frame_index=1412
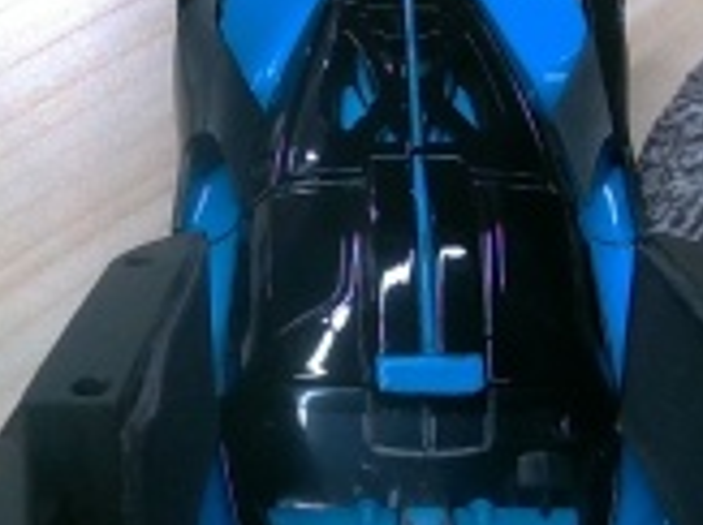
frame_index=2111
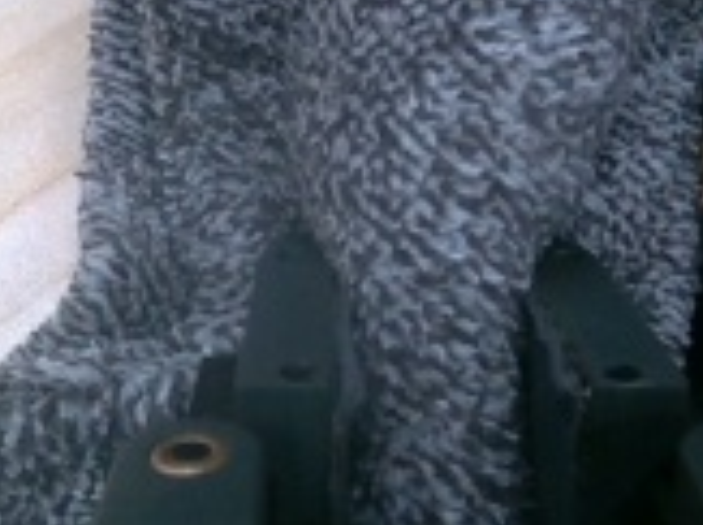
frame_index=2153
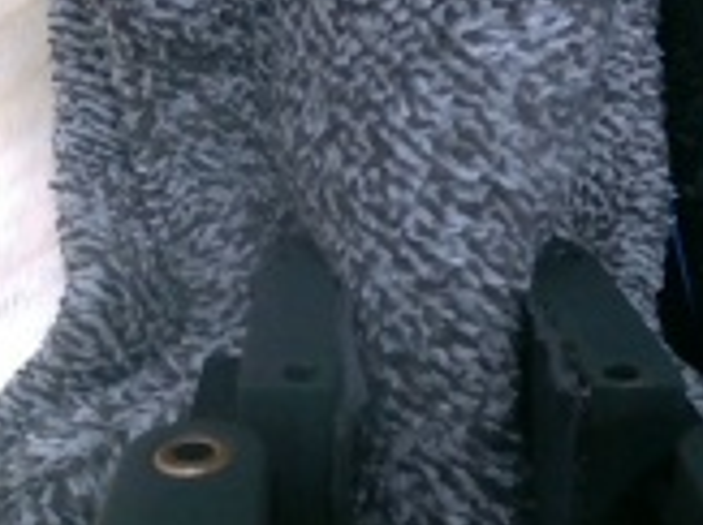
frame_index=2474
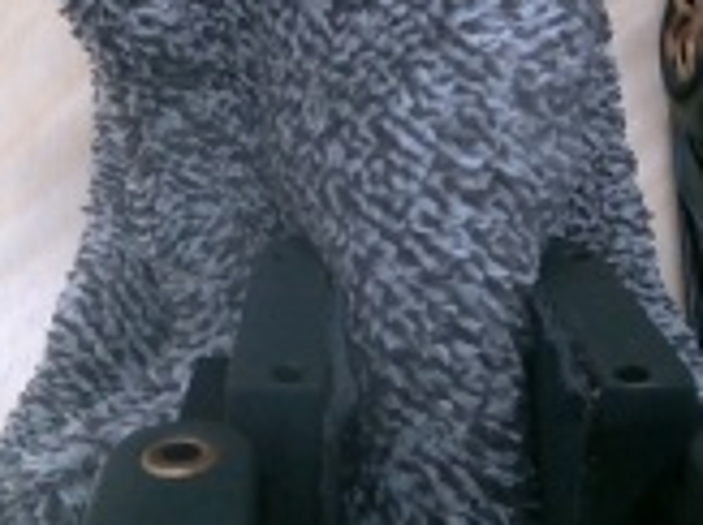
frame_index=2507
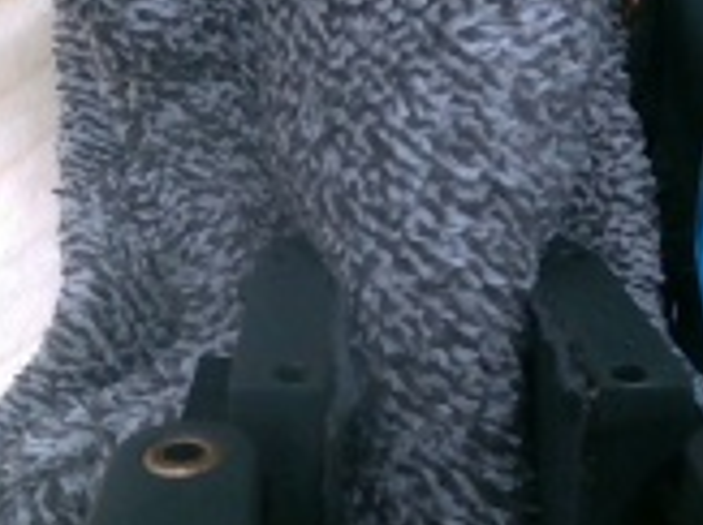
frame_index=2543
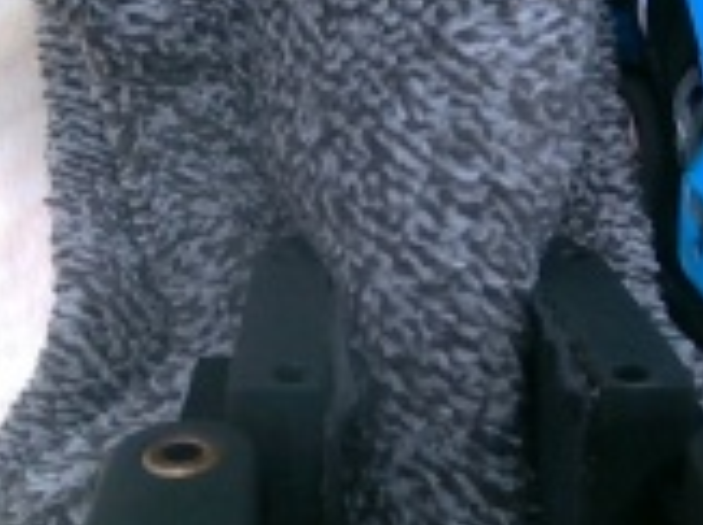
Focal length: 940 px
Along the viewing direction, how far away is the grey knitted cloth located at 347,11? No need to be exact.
0.08 metres
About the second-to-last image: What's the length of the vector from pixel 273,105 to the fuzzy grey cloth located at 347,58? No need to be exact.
0.01 metres
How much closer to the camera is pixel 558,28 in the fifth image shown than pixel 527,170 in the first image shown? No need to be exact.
0.02 metres
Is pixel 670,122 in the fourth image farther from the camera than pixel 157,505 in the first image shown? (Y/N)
Y
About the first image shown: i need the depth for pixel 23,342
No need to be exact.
0.14 metres
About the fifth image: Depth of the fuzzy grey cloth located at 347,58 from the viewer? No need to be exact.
0.08 metres
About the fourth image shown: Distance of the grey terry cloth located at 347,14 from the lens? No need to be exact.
0.08 metres
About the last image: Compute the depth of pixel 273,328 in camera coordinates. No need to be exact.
0.08 metres
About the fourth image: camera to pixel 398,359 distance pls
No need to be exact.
0.08 metres
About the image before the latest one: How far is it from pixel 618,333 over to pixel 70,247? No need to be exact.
0.05 metres
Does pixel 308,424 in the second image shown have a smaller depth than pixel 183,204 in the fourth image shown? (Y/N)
Y
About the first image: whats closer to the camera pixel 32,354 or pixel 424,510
Pixel 424,510
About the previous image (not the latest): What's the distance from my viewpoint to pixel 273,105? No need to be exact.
0.09 metres
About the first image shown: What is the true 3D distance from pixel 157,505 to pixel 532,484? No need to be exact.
0.03 metres
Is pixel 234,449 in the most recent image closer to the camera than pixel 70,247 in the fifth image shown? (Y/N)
Y
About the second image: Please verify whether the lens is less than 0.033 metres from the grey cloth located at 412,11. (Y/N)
N
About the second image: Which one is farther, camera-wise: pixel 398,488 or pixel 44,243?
Pixel 44,243
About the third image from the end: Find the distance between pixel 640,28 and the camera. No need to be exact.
0.16 metres
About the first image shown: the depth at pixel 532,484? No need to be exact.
0.09 metres
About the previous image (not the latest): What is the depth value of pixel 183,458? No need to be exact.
0.07 metres
